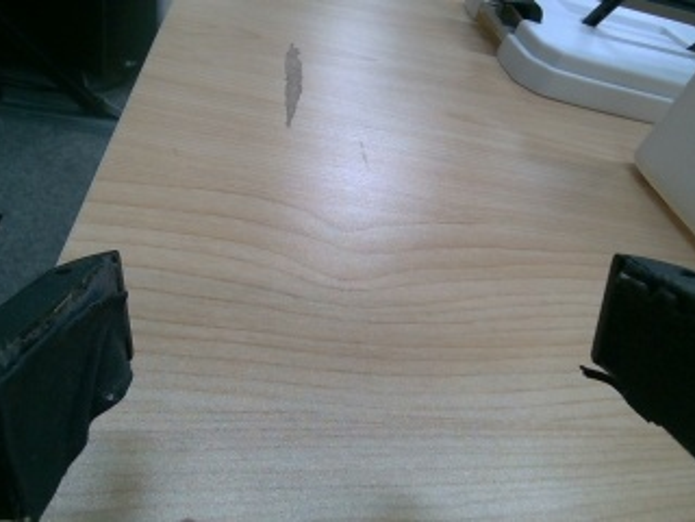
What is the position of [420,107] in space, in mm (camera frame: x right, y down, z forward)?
(44, -95, 295)

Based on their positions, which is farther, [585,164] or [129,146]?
[585,164]

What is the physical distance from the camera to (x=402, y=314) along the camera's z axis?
0.570 feet

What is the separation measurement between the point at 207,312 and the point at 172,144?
0.09 metres

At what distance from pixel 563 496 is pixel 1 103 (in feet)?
5.46

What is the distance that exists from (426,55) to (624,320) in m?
0.32

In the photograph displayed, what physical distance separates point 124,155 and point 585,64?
31.3 cm

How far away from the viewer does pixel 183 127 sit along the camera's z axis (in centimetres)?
21.7

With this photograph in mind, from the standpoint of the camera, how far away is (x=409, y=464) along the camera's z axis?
0.442ft

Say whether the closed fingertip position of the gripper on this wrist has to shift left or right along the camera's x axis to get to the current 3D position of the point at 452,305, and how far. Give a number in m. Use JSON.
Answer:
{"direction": "right", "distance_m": 0.038}

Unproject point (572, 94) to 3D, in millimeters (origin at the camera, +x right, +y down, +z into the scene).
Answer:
(163, -121, 354)

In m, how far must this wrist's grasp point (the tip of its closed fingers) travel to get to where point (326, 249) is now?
0.07

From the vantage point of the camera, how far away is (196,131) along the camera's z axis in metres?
0.22

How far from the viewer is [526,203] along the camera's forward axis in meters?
0.25

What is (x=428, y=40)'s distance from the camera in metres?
0.39

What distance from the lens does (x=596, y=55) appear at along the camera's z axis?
0.34 metres

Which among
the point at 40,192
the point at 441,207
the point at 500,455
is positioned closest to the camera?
the point at 500,455

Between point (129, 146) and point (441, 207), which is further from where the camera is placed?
point (441, 207)

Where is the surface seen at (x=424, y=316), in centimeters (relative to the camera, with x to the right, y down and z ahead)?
(2.8, 2.0, 17.6)

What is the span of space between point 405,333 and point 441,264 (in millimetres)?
44

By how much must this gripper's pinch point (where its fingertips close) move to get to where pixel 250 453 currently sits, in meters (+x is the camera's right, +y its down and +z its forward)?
(-0.027, 0.049, 0.012)

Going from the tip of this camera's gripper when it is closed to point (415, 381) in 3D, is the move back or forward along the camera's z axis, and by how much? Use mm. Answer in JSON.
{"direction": "forward", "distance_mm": 43}

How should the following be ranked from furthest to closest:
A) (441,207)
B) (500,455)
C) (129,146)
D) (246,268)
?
(441,207) > (129,146) > (246,268) > (500,455)

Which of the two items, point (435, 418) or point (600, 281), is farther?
point (600, 281)

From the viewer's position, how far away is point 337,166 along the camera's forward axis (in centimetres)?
22.8

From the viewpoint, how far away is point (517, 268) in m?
0.21

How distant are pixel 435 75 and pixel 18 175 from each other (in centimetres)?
119.5
